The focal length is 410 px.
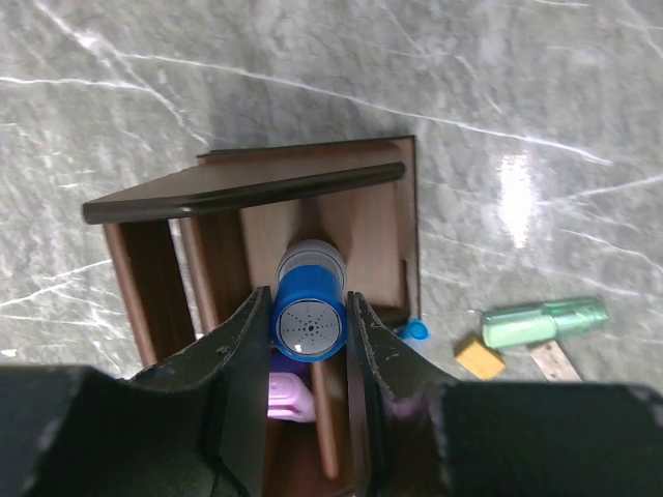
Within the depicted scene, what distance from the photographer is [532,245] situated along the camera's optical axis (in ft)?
0.920

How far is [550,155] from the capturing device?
10.21 inches

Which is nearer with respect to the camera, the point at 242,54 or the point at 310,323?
the point at 310,323

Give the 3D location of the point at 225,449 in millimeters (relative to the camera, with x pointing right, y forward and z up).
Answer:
(-19, 73, -36)

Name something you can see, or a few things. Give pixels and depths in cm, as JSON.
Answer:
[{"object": "dark brown wooden organiser", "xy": [357, 223], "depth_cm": 20.1}, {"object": "pink eraser", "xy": [287, 400], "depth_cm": 18.3}, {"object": "small blue-capped bottle", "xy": [308, 327], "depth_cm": 13.4}, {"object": "small blue cap", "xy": [414, 330], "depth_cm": 20.4}]

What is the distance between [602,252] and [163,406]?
30.9cm

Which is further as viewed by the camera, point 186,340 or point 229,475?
point 186,340

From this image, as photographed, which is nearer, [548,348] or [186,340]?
[186,340]

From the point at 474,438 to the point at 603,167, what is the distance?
0.944 ft

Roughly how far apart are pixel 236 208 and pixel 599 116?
231 millimetres

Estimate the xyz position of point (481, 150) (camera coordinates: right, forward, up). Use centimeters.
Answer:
(9.9, 26.4, 6.6)

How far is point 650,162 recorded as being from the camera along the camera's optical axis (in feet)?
0.830

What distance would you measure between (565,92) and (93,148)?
12.75 inches

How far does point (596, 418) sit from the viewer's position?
0.106 feet

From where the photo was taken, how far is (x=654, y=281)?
0.278 m

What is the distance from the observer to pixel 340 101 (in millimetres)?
265

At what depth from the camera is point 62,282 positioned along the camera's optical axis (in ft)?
1.121

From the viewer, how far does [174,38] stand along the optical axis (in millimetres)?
265
